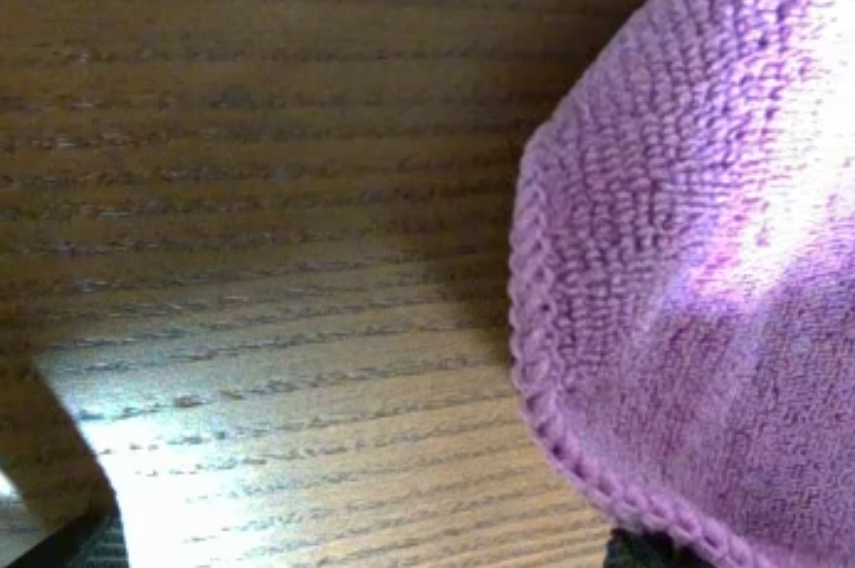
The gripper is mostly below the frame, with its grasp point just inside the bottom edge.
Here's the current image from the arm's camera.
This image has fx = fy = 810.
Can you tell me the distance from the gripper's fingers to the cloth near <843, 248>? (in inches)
The cloth near <843, 248> is 3.1 inches away.
